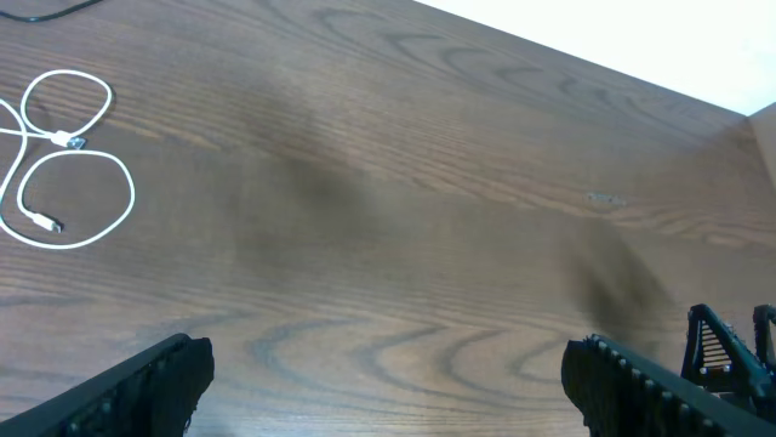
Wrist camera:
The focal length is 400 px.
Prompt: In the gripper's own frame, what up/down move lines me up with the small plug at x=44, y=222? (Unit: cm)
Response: down: 9.3 centimeters

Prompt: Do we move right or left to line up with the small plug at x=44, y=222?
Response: left

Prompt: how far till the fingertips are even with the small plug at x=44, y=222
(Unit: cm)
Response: 25.7 centimeters

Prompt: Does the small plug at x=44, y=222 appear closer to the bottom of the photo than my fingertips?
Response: no

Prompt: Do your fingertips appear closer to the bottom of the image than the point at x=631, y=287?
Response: yes

